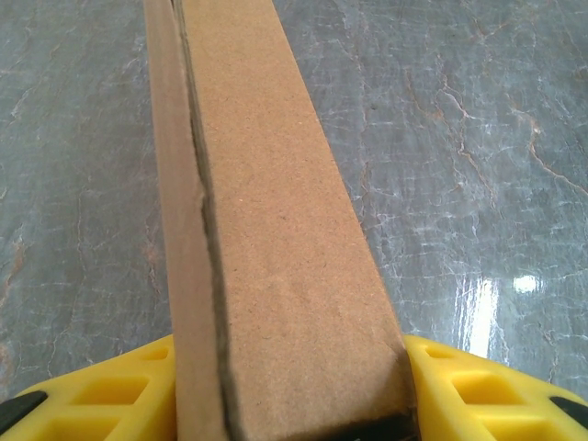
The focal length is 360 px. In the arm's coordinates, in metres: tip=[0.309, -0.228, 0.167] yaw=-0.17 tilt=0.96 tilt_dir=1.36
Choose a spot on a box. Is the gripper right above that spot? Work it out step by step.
Box: pixel (276, 212)
Going straight down, the gripper lands at: (294, 355)
Gap right in the image ~ -0.004 m
Gap up in the image ~ 0.032 m
Image right, in the arm's axes = (cos(yaw), sin(yaw)) = (cos(-0.17), sin(-0.17)) = (0.986, -0.169)
Image up, in the arm's axes = (-sin(yaw), cos(yaw)) = (0.169, 0.986)
Move = gap right * image right + gap up * image up = -0.004 * (0.986, -0.169) + 0.032 * (0.169, 0.986) = (0.001, 0.032) m
New position = tip + move = (0.309, -0.228) + (0.001, 0.032) = (0.310, -0.196) m
Length of the move = sqrt(0.001**2 + 0.032**2) = 0.032 m
Lined up (within 0.02 m)? 0.032 >= 0.02, so no
